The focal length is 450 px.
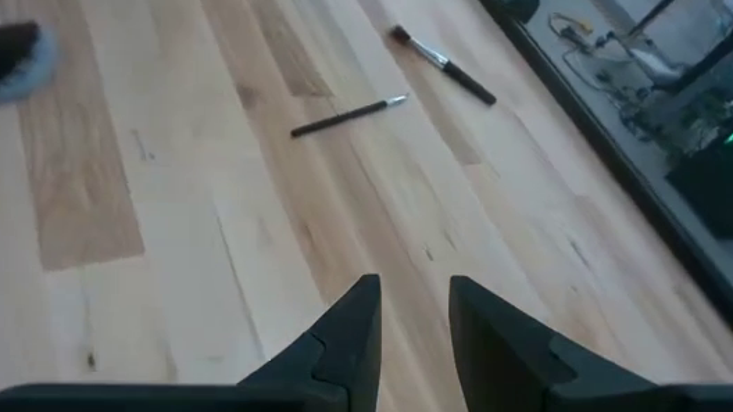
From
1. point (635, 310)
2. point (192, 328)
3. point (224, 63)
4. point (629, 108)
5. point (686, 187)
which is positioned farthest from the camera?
point (629, 108)

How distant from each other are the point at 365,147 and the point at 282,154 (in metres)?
0.074

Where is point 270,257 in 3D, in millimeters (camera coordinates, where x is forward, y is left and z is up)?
(278, 59, -32)

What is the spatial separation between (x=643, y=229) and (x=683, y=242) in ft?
0.141

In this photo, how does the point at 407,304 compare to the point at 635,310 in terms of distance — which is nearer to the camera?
the point at 407,304

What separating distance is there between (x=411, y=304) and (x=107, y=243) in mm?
185

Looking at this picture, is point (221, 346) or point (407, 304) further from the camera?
point (407, 304)

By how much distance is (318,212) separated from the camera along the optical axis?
0.312 meters

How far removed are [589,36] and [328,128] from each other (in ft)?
12.339

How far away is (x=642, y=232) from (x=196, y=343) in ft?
1.500

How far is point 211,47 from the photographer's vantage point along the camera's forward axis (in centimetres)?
36.1

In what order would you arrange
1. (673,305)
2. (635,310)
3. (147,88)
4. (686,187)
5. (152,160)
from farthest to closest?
1. (686,187)
2. (673,305)
3. (635,310)
4. (147,88)
5. (152,160)

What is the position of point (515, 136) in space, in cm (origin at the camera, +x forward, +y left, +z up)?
(47.8, -15.8, 7.3)

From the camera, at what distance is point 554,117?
542 mm

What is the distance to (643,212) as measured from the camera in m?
0.502

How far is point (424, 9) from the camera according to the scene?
556 millimetres

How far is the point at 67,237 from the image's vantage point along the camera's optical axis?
23.5 cm

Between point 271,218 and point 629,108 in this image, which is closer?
point 271,218

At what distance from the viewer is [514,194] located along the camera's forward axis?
42.0cm

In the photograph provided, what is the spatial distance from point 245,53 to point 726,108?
3.217 meters

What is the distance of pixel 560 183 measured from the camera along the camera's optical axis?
0.462 m

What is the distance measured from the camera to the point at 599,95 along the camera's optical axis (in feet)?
9.688

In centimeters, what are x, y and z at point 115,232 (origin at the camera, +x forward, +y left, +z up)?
(24.7, 13.7, -1.4)
